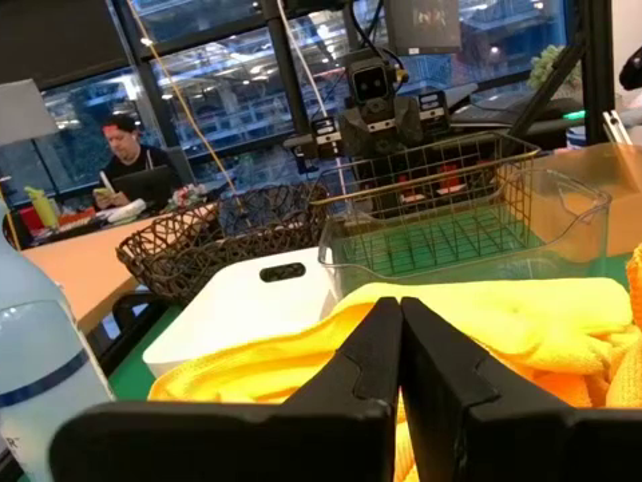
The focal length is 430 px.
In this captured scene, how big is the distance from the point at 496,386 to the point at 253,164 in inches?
143.64

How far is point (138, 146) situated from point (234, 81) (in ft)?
3.935

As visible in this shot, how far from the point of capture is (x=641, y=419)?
0.106ft

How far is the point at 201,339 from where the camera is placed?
1.256 ft

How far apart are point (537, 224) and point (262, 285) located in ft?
1.148

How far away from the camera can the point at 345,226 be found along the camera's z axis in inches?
21.83

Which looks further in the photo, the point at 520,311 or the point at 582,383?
the point at 520,311

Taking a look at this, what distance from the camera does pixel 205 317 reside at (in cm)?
42.4

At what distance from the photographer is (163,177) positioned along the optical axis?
231.7cm

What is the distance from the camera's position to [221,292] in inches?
18.92

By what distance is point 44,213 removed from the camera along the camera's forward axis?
8.340 feet

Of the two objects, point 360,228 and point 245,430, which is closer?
point 245,430

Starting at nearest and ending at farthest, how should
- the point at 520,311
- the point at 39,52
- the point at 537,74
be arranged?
the point at 520,311 → the point at 537,74 → the point at 39,52

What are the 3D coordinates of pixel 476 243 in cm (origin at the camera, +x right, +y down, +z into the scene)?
(21.3, 0.3, 57.9)

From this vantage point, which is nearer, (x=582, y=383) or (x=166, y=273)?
(x=582, y=383)

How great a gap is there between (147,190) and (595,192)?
7.534ft

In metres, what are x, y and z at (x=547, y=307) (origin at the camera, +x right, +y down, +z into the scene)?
(0.160, 0.047, 0.295)

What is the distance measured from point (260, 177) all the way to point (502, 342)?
3.518 m

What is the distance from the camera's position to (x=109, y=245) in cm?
113.7

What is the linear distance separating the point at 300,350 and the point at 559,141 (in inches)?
35.96

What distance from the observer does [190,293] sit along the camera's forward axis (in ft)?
1.844

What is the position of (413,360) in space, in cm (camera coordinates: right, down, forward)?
(1.8, 2.3, 8.3)

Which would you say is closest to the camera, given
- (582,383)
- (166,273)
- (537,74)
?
(582,383)
